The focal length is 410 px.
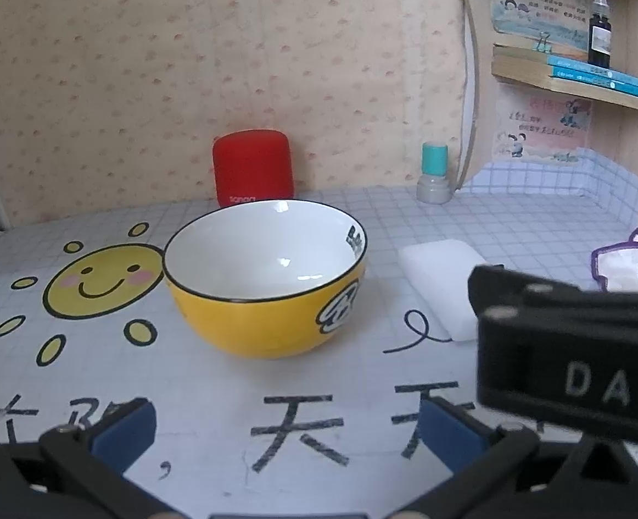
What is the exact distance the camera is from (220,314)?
0.215 m

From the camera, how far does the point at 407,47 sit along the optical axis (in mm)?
444

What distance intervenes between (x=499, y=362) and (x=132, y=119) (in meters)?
0.515

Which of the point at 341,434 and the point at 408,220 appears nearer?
the point at 341,434

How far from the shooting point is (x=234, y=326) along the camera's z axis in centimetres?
21.8

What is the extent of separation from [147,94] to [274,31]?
0.563 ft

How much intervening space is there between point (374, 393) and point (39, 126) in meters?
0.530

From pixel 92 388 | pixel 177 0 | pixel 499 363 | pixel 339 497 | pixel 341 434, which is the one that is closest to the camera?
pixel 499 363

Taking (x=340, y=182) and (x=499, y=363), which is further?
(x=340, y=182)

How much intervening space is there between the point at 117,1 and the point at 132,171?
0.765 feet

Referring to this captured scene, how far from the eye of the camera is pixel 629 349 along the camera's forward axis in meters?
0.059

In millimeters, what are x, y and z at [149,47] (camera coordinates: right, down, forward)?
(-196, -263, 417)

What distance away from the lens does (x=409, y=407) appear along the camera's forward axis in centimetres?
23.4

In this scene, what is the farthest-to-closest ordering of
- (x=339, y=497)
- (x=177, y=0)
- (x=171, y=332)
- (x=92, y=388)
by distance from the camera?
(x=177, y=0)
(x=171, y=332)
(x=92, y=388)
(x=339, y=497)

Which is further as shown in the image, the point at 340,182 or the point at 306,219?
the point at 340,182

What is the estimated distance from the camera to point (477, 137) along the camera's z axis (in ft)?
1.599

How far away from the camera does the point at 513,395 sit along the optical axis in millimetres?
80

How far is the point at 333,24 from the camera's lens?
0.426 metres

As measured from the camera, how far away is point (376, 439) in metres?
0.216

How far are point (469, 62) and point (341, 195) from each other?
244mm

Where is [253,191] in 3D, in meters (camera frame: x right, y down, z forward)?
(-0.071, -0.076, 0.447)

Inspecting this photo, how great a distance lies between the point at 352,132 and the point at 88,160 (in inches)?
13.86

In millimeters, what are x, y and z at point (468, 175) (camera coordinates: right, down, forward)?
(199, -115, 515)
